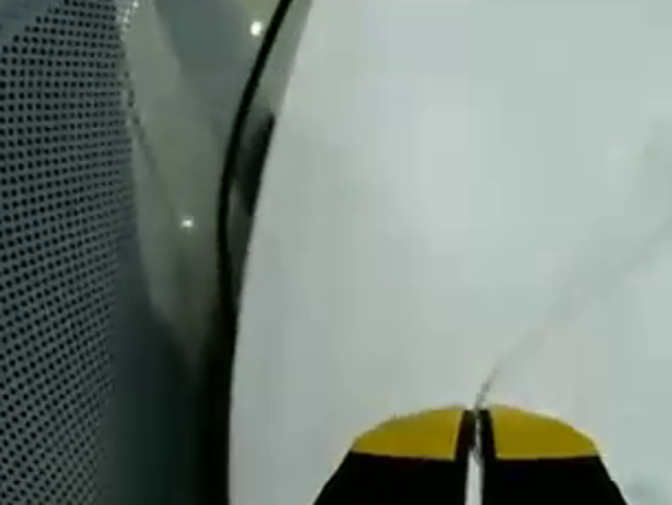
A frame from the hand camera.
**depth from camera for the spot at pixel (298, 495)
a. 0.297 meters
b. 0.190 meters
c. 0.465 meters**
b.

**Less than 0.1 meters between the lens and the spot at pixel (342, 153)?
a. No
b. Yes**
a.

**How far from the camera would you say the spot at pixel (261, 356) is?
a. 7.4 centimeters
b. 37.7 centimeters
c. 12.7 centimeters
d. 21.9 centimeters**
d.

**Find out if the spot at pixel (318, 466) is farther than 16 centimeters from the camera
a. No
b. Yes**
b.

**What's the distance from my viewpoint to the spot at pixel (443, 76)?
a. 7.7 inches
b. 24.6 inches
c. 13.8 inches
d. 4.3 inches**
c.

